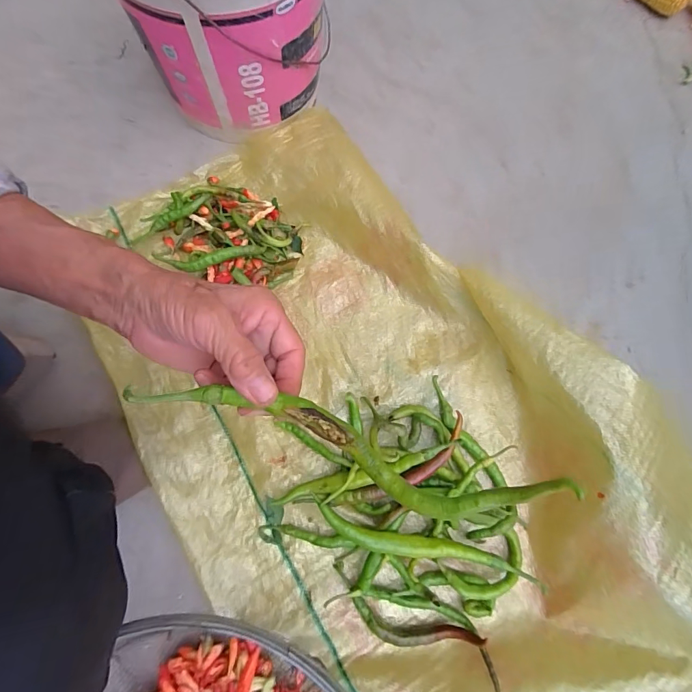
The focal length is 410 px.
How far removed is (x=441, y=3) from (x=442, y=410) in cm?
76.8

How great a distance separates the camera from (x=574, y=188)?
25.30 inches

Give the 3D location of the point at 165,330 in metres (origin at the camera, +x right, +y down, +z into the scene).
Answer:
(-0.115, -0.011, 0.258)

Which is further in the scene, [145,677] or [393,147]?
[393,147]

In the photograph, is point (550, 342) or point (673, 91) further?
point (673, 91)

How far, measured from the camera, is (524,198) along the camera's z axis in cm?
64.6

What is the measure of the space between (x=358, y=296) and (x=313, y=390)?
15.3cm

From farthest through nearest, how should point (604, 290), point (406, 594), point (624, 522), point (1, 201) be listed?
point (604, 290) → point (406, 594) → point (624, 522) → point (1, 201)

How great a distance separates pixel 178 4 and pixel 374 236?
359 mm

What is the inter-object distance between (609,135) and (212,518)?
83.9 centimetres

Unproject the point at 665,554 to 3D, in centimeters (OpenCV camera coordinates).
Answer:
(34.2, 21.9, 47.1)

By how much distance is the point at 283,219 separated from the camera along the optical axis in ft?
2.052

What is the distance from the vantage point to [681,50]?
691 millimetres

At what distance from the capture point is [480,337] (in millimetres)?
600

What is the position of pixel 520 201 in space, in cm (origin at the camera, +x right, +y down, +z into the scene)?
(28.5, -23.9, 64.5)

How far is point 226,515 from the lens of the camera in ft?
1.794

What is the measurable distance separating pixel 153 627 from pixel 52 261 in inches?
13.60

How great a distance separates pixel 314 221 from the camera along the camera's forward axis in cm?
61.4

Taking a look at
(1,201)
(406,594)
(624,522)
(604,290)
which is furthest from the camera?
(604,290)

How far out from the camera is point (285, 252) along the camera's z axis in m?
0.614

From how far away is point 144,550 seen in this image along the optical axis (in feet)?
1.765

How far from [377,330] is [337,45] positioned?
54.0cm

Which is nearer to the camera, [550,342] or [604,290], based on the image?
[550,342]
